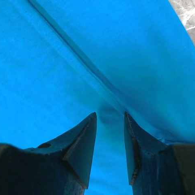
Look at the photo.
<question>how far left-right is the teal t-shirt seen at (63, 61) relative to the hand
A rough figure will do.</question>
<answer>Left 4 centimetres</answer>
<question>Approach-axis distance from fingertips to the teal t-shirt seen at (63, 61), please. A rough figure will do.</question>
<answer>3 centimetres</answer>
